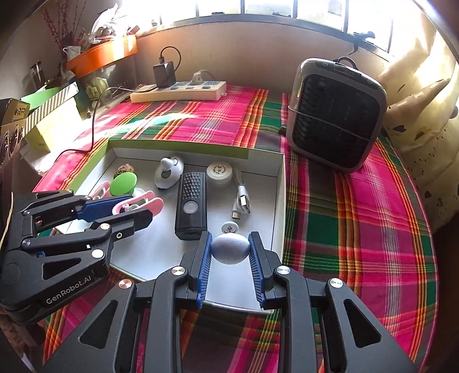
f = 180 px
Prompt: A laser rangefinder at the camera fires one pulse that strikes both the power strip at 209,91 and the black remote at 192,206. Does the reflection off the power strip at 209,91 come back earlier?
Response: no

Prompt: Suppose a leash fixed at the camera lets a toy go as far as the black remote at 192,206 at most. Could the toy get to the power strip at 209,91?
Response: no

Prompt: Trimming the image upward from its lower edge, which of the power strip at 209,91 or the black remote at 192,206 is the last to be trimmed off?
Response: the power strip

